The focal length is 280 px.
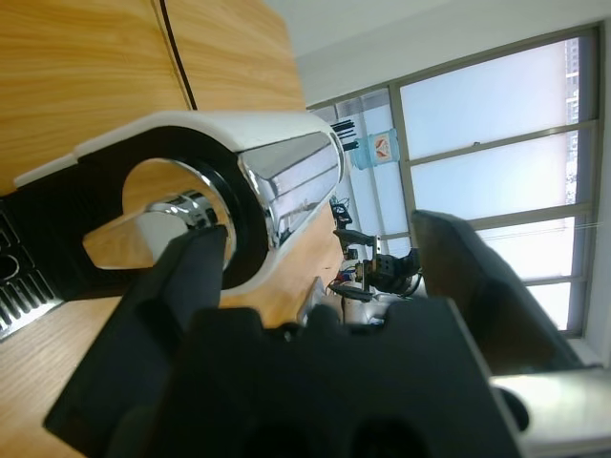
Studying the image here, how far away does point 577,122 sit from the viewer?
2017 millimetres

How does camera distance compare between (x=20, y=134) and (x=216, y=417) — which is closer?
(x=216, y=417)

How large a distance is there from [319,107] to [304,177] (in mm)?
2524

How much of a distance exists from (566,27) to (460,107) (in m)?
0.74

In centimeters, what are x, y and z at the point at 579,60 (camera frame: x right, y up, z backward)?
(183.9, 128.1, -185.7)

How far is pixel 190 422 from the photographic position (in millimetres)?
43

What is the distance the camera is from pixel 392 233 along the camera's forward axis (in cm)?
272.6

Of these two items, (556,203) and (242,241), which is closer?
(242,241)

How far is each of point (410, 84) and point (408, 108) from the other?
0.17 m

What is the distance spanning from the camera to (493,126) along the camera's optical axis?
7.067 ft

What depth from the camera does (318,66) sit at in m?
2.16

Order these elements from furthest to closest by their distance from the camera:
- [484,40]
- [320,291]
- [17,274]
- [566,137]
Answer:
[566,137], [484,40], [320,291], [17,274]

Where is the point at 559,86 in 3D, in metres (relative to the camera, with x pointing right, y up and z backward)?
(1.755, 1.138, -1.952)

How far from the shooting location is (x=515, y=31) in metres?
1.80

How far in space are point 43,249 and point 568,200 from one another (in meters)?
3.06

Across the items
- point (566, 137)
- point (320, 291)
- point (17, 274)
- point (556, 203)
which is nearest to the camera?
point (17, 274)

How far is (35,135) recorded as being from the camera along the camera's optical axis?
226 millimetres

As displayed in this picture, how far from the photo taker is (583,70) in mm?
1874

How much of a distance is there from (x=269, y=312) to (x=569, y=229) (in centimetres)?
285.2

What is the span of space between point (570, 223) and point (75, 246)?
311.7cm

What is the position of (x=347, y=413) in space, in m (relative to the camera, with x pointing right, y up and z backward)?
(0.005, -0.025, -0.042)

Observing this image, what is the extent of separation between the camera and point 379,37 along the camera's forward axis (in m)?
1.97

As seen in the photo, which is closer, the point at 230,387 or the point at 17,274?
the point at 230,387
